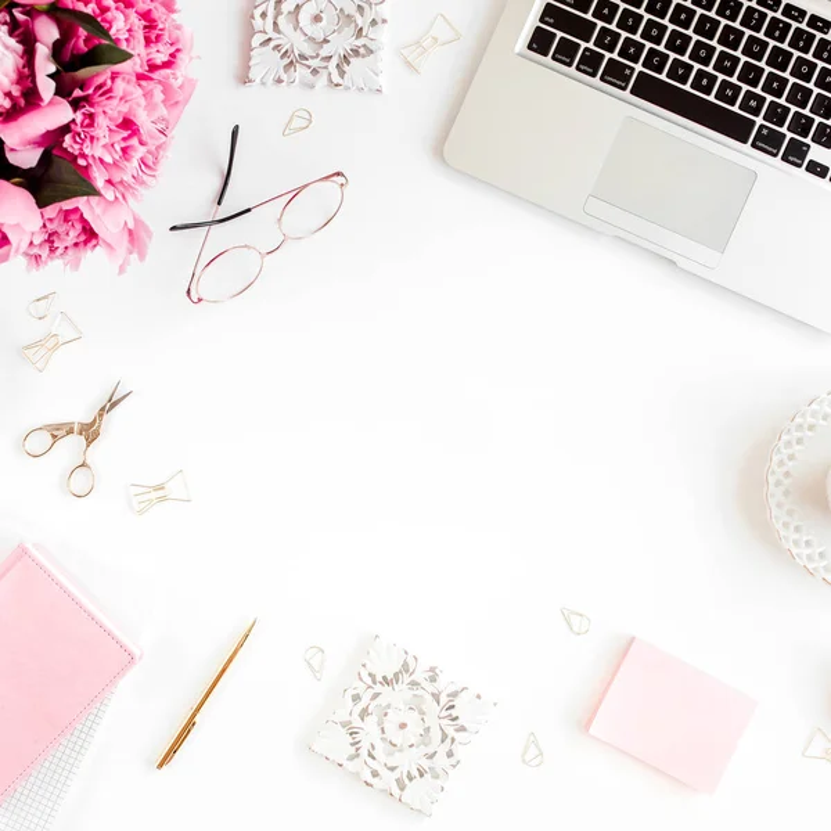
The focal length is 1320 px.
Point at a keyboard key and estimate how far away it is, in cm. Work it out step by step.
Pixel: (693, 107)
Opposite edges: (635, 81), (751, 133)
Apparent span = sqrt((751 - 635)^2 + (133 - 81)^2) = 127 px
Physical span ≈ 8.9 cm
Depth = focal length * physical span / apparent span = 1320 * 8.9 / 127 = 92.5 cm
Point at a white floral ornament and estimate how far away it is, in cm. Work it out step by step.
Pixel: (402, 726)
Opposite edges: (326, 722), (478, 731)
Apparent span = sqrt((478 - 326)^2 + (731 - 722)^2) = 152 px
Physical span ≈ 11.2 cm
Depth = focal length * physical span / apparent span = 1320 * 11.2 / 152 = 97.3 cm
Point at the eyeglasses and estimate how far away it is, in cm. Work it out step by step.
Pixel: (252, 258)
Opposite edges: (187, 288), (344, 173)
Apparent span = sqrt((344 - 187)^2 + (288 - 173)^2) = 195 px
Physical span ≈ 14.1 cm
Depth = focal length * physical span / apparent span = 1320 * 14.1 / 195 = 95.4 cm
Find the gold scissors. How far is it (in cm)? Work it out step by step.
Pixel: (74, 428)
Opposite edges: (39, 457), (119, 381)
Apparent span = sqrt((119 - 39)^2 + (457 - 381)^2) = 110 px
Physical span ≈ 8.2 cm
Depth = focal length * physical span / apparent span = 1320 * 8.2 / 110 = 98.4 cm
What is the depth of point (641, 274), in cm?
96.2
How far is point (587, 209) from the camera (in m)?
0.94
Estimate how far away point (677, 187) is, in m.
0.93
